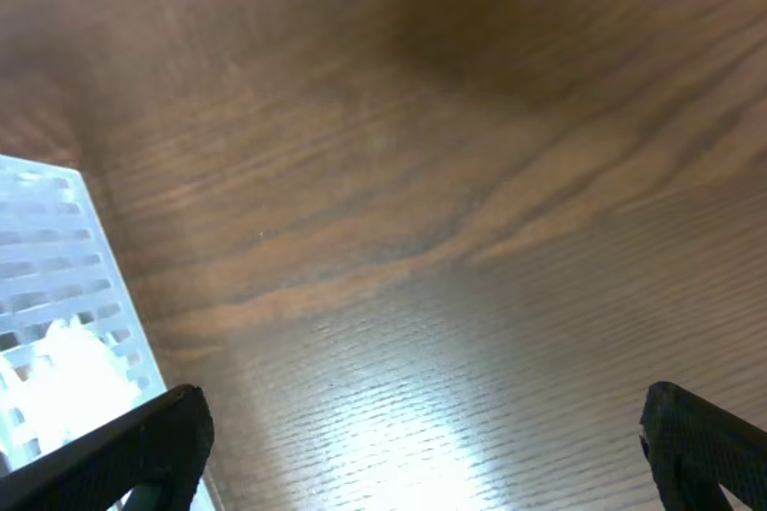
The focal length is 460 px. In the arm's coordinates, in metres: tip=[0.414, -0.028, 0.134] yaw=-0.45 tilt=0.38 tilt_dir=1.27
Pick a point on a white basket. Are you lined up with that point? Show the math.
White basket: at (66, 270)
Spot straight below the gripper: (435, 307)
Error right in the image ≈ -0.176 m
Error up in the image ≈ 0.019 m
Image right, in the arm's axes = (cos(yaw), sin(yaw)) = (cos(-0.45), sin(-0.45)) = (0.900, -0.435)
Image up, in the arm's axes = (-sin(yaw), cos(yaw)) = (0.435, 0.900)
Move = error right × image right + error up × image up = -0.176 × (0.900, -0.435) + 0.019 × (0.435, 0.900) = (-0.150, 0.094) m
New position = tip + move = (0.414, -0.028) + (-0.150, 0.094) = (0.264, 0.066) m
Length of the move = √((-0.150)² + 0.094²) = 0.177 m
Lined up (within 0.02 m)? 0.177 ≥ 0.02, so no
